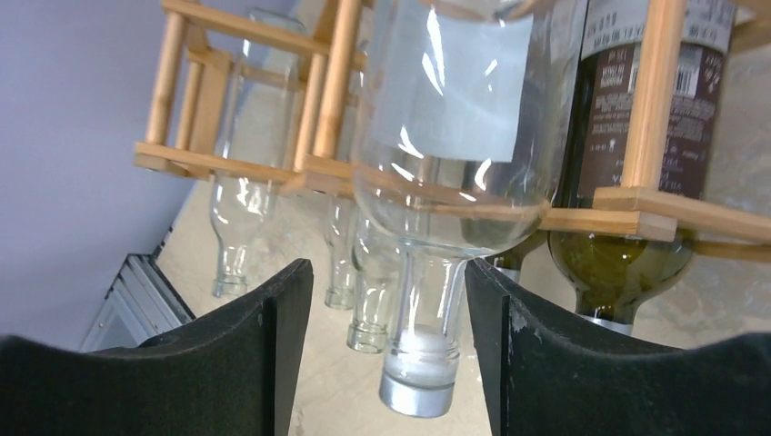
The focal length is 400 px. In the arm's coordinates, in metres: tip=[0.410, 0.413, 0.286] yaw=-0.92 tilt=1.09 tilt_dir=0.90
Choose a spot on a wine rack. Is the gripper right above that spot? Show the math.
Wine rack: pixel (635, 211)
Going straight down, the gripper lands at: (418, 267)
Offset right in the picture ≈ 0.086 m
Offset up in the picture ≈ 0.019 m
Picture right, in the arm's axes = (cos(yaw), sin(yaw)) = (cos(-0.92), sin(-0.92)) = (0.606, -0.796)
Picture up, in the arm's axes = (-sin(yaw), cos(yaw)) = (0.796, 0.606)
Move = offset right × picture right + offset up × picture up = 0.086 × (0.606, -0.796) + 0.019 × (0.796, 0.606) = (0.067, -0.057) m
Goal = tip + move = (0.410, 0.413) + (0.067, -0.057) = (0.477, 0.356) m
Length of the move = √(0.067² + (-0.057)²) = 0.088 m
Lined up (within 0.02 m)? 0.088 ≥ 0.02, so no
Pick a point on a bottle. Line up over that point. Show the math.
Bottle: pixel (619, 270)
Going straight down, the gripper lands at: (418, 267)
Offset right in the picture ≈ 0.085 m
Offset up in the picture ≈ -0.001 m
Picture right, in the arm's axes = (cos(yaw), sin(yaw)) = (cos(-0.92), sin(-0.92)) = (0.606, -0.796)
Picture up, in the arm's axes = (-sin(yaw), cos(yaw)) = (0.796, 0.606)
Move = offset right × picture right + offset up × picture up = 0.085 × (0.606, -0.796) + (-0.001) × (0.796, 0.606) = (0.051, -0.068) m
Goal = tip + move = (0.410, 0.413) + (0.051, -0.068) = (0.461, 0.345) m
Length of the move = √(0.051² + (-0.068)²) = 0.085 m
Lined up already (within 0.02 m)? 0.085 ≥ 0.02, so no
